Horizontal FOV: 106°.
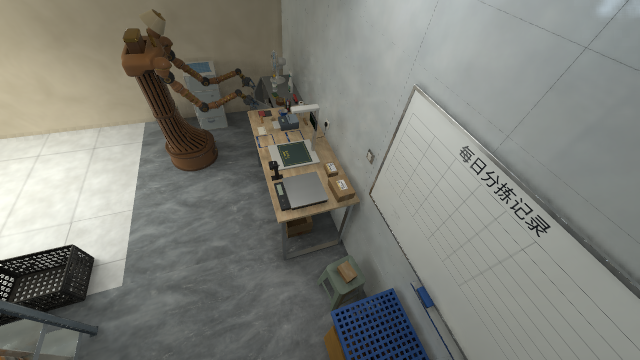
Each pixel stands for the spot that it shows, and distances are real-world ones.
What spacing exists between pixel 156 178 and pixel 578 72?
373.2 centimetres

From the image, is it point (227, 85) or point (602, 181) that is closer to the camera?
point (602, 181)

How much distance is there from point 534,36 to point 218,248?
2.81 m

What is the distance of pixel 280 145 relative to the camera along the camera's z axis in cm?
240.1

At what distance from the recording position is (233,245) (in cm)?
263.7

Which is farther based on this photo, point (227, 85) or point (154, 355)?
point (227, 85)

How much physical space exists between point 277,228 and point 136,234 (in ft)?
4.93

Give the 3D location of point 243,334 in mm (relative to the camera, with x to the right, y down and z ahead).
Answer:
(-674, 1360, 2130)

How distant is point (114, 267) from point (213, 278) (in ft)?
3.19

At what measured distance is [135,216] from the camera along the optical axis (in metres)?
2.75

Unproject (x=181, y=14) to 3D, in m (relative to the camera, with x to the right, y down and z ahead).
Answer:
(-1.681, -2.009, 2.936)

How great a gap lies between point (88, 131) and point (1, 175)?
100.7 cm

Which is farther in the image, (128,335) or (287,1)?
(287,1)

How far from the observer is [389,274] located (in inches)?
74.18

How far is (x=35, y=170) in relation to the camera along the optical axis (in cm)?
301.2

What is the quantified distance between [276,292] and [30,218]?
2.80 m

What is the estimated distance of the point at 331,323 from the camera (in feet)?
7.38

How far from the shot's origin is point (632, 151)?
590mm

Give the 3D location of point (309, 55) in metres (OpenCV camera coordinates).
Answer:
(-0.112, -1.332, 2.587)

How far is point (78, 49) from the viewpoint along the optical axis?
2859 millimetres

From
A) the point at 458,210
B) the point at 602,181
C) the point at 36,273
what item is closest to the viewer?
the point at 602,181

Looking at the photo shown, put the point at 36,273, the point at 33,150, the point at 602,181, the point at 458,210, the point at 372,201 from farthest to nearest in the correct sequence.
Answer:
the point at 33,150
the point at 36,273
the point at 372,201
the point at 458,210
the point at 602,181

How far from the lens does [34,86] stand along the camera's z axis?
9.771ft
